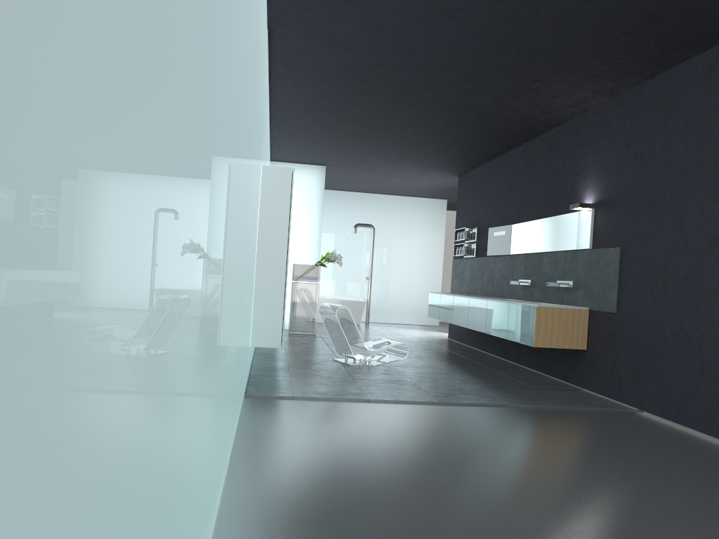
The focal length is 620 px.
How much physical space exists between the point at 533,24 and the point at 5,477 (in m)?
6.29

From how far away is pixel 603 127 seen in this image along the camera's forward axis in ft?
26.8

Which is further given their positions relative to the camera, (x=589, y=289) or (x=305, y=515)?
(x=589, y=289)

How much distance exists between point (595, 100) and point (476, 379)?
13.1ft

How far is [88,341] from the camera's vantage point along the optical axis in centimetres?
72

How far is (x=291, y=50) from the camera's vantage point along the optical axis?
7.01 metres

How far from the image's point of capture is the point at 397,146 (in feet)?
38.2

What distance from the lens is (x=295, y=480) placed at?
3925mm

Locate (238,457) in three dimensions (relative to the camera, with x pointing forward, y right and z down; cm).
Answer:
(433, -84, 121)

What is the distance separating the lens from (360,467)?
4273 mm

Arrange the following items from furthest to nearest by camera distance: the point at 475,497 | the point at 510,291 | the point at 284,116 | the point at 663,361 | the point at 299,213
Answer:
the point at 299,213
the point at 510,291
the point at 284,116
the point at 663,361
the point at 475,497

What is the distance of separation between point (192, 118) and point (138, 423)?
0.74 m

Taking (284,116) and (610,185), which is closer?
(610,185)

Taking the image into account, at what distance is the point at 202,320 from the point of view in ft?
6.35

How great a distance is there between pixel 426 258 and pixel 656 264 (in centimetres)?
1166

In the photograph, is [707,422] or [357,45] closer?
[707,422]

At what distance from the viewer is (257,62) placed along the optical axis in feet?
15.1

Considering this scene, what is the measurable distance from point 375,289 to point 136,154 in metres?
17.3

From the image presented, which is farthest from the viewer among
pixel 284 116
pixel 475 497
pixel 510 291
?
pixel 510 291

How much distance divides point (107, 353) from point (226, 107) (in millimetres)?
1669

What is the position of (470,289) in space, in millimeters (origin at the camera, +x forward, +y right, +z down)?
(13104, 2343, 135)

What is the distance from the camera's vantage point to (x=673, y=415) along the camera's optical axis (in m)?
6.42

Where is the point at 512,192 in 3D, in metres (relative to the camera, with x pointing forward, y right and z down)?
(11.15, 2.75, -1.62)
